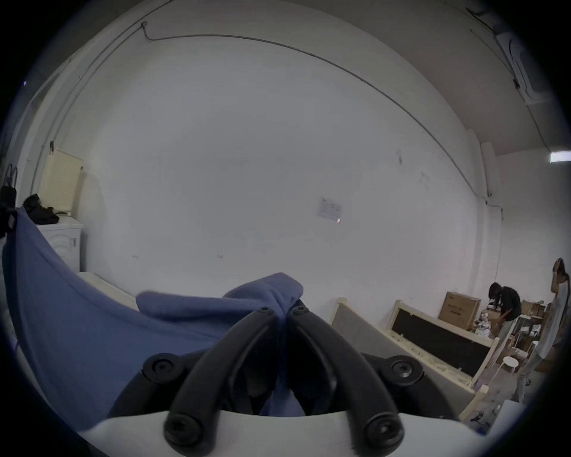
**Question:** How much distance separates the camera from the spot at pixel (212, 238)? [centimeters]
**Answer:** 104.8 cm.

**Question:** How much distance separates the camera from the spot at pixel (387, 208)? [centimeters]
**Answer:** 138.9 cm.

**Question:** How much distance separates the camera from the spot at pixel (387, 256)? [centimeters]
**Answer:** 139.9 cm.

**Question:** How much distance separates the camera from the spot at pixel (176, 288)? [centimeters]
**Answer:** 97.8 cm.

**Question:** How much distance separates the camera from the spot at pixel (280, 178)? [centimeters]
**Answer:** 115.2 cm.

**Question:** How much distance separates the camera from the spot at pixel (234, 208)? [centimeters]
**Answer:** 108.1 cm.

